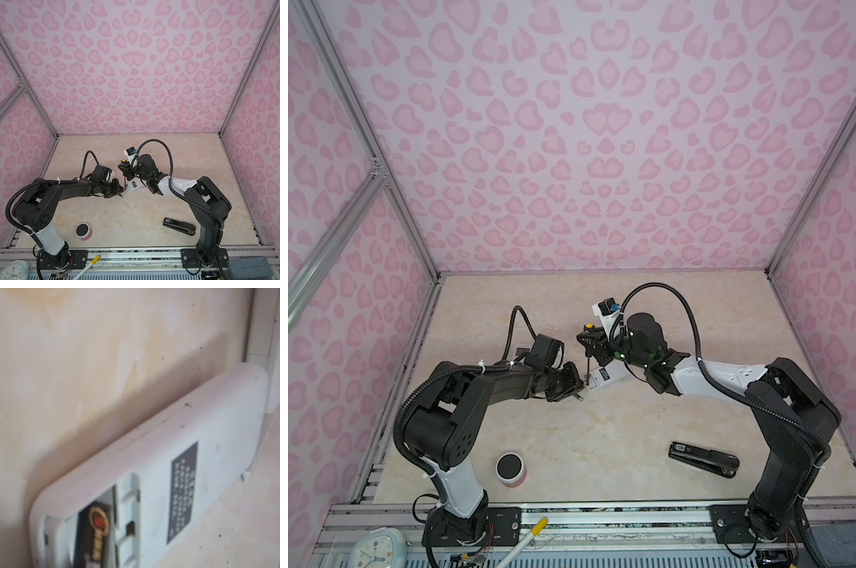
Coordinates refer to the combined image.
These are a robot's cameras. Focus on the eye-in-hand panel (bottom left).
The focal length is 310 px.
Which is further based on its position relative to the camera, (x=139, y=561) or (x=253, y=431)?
(x=253, y=431)

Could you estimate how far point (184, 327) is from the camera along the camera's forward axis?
141 millimetres

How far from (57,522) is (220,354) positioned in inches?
5.05

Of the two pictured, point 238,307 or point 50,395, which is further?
point 238,307

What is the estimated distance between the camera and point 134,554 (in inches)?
4.63

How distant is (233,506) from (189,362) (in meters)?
0.171

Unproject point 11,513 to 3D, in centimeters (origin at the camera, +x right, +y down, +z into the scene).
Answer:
(-3.6, 2.3, 8.3)

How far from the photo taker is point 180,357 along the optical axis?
145 millimetres

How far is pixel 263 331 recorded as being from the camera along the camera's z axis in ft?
0.642

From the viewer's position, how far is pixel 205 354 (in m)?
0.166

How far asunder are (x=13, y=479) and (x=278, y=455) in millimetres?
347

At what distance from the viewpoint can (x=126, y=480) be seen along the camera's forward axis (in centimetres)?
10.3

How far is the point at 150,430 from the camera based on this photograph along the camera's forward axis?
121 millimetres

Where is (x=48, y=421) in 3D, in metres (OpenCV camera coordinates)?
(-0.026, -0.002, 0.086)

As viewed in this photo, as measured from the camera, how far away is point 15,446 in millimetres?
78

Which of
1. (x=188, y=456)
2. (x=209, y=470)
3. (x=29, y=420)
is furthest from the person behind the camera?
(x=209, y=470)

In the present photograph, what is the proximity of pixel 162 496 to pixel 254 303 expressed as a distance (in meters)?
0.122

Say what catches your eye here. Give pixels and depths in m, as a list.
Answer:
- white remote control (193,427): 0.128 m
